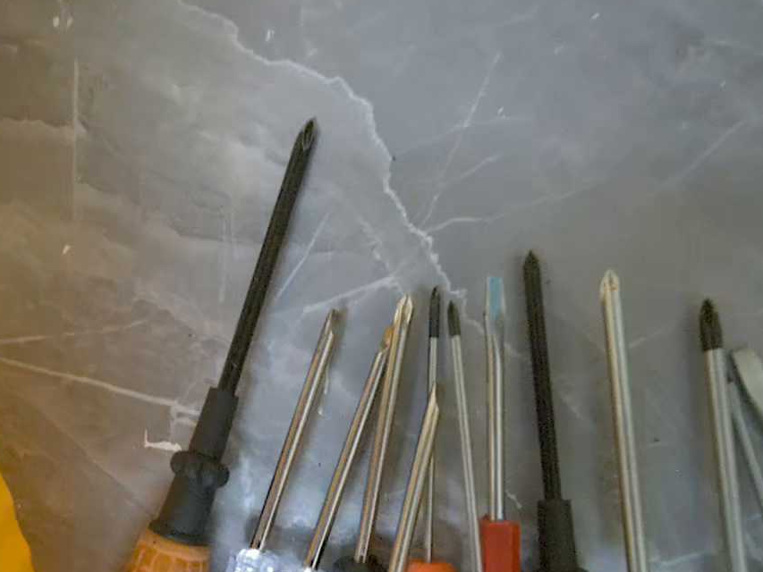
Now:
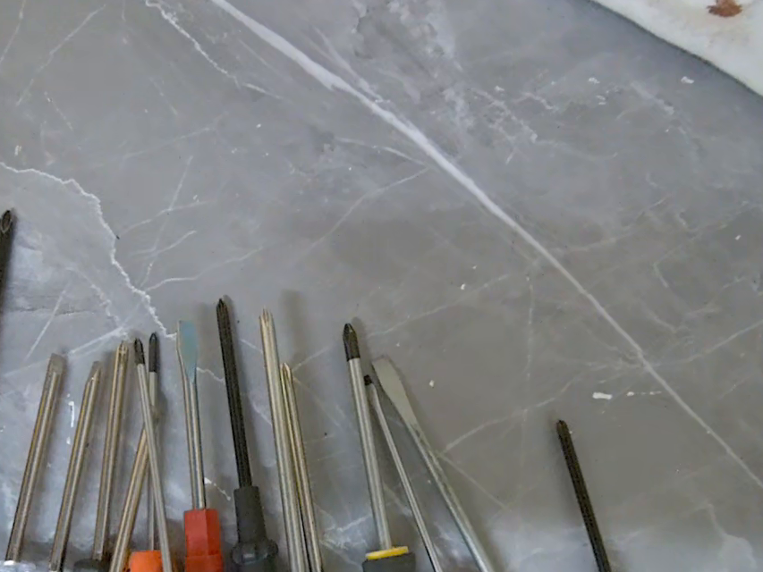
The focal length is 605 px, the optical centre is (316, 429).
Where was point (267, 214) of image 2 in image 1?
[599, 141]
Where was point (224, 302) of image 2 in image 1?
[534, 256]
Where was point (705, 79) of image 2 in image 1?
out of view
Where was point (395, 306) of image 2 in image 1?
out of view
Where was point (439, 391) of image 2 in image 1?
out of view
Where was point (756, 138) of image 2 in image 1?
out of view
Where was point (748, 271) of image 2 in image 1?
out of view
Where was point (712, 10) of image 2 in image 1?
out of view
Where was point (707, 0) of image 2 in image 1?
out of view
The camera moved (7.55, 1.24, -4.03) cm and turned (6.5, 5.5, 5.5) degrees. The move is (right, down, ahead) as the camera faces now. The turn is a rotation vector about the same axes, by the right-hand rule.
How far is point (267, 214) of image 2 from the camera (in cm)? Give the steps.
Match in image 1: (599, 141)
Lens distortion: small, but non-square pixels can throw off triangulation
Depth ~ 22.8 cm
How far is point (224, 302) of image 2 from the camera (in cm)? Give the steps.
Match in image 1: (534, 256)
Lens distortion: small, but non-square pixels can throw off triangulation
Depth ~ 22.5 cm
